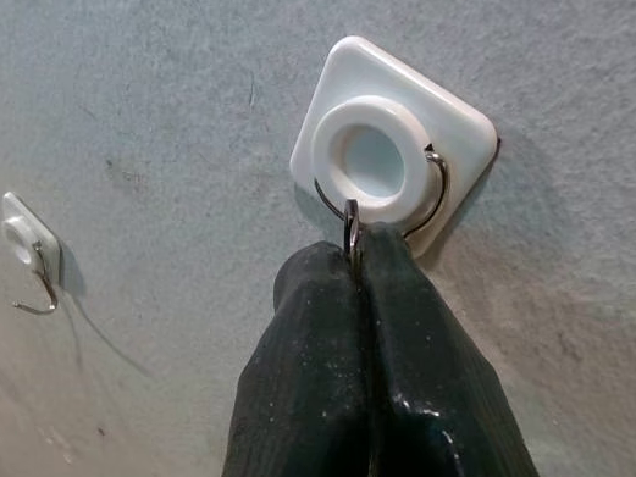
pixel (521, 31) distance from viewpoint	0.09 meters.
closest between pixel (237, 306) and pixel (534, 177)	Pixel (534, 177).
closest to lens, pixel (64, 258) or pixel (48, 161)	Pixel (48, 161).
pixel (49, 290) z distance from camera	0.28 meters.
